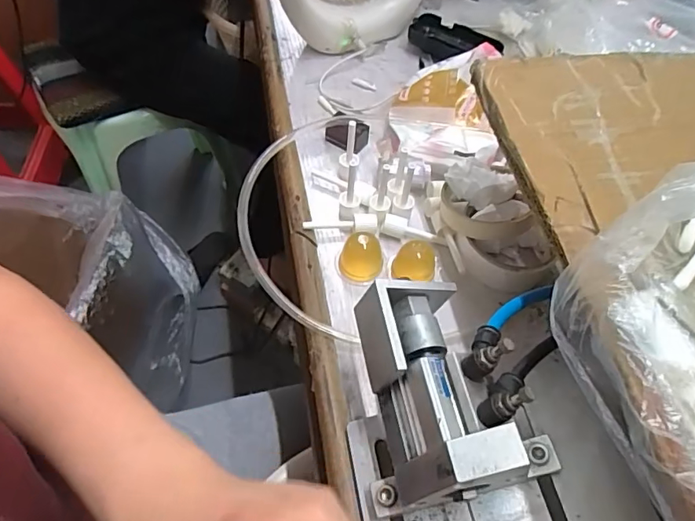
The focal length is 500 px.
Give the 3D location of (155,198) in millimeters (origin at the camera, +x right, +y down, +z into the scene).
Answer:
(-553, -180, 1456)

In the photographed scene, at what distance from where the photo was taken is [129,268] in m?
0.76

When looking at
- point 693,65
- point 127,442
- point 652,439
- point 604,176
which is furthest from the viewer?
point 693,65

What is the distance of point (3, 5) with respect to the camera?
1.11m

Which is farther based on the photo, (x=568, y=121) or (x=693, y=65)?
(x=693, y=65)

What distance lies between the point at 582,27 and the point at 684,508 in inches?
21.01

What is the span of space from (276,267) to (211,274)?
195 mm

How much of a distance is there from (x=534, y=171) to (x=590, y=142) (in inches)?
2.12

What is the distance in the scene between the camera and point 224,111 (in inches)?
36.91

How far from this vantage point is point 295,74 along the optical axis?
22.82 inches

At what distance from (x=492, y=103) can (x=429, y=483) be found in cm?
24.4

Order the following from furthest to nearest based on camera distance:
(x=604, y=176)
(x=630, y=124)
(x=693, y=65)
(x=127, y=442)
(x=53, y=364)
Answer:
(x=693, y=65) → (x=630, y=124) → (x=604, y=176) → (x=53, y=364) → (x=127, y=442)

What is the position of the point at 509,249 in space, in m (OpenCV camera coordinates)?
(0.146, -0.010, 0.446)

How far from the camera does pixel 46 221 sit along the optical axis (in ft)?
2.58

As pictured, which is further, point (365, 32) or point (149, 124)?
point (149, 124)

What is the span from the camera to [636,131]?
33.1 cm

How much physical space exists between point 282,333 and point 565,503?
0.87 m

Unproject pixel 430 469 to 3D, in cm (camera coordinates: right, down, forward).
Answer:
(4.3, 10.8, 25.7)

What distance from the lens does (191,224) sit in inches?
58.27

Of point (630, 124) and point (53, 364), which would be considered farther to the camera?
point (630, 124)

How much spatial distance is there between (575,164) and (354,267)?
187 millimetres

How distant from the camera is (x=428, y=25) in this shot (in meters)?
0.61

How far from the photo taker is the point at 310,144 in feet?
1.69
